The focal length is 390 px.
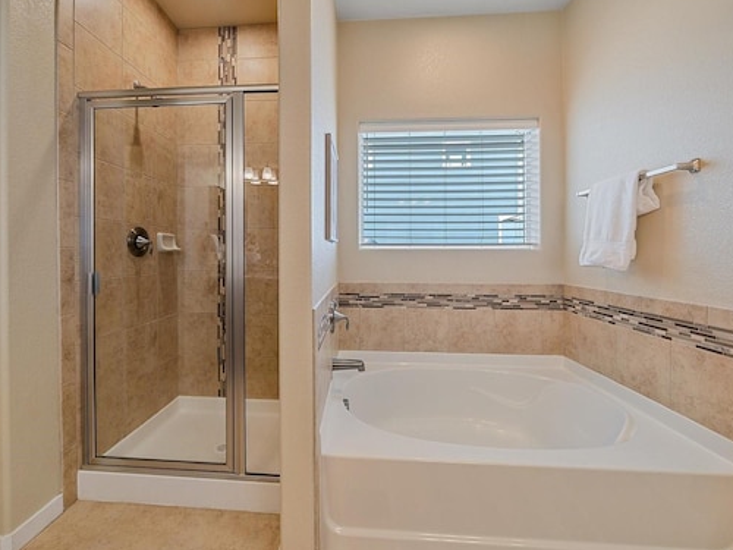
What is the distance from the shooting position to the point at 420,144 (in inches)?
99.3

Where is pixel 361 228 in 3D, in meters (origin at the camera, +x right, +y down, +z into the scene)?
(-0.04, -0.30, 2.53)

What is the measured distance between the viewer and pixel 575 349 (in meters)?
2.38

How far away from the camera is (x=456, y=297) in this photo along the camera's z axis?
2476 millimetres

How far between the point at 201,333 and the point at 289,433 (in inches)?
42.6

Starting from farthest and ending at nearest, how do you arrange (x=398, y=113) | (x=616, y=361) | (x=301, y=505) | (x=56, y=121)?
(x=398, y=113) > (x=616, y=361) > (x=56, y=121) > (x=301, y=505)

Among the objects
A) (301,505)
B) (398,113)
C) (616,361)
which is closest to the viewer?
(301,505)

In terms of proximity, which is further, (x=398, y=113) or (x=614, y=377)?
(x=398, y=113)

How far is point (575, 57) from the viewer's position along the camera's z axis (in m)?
2.30

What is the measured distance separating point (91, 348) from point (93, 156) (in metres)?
0.92

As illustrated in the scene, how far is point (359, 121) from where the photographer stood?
2454mm

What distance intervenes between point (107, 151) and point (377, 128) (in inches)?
60.0

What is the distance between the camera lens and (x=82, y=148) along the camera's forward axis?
1.76m

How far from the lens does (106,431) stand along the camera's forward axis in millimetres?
1884

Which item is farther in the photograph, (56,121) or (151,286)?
(151,286)

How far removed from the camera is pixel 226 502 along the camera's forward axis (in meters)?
1.77

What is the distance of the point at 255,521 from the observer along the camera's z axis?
1.70 meters

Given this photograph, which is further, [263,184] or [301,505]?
[263,184]

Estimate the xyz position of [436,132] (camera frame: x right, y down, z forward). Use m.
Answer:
(0.43, -0.91, 2.51)

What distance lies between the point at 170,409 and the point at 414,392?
4.63 ft

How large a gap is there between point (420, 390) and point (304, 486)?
1.13 meters

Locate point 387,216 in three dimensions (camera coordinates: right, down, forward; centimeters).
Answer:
(13, -38, 255)

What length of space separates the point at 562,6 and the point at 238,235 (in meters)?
2.32
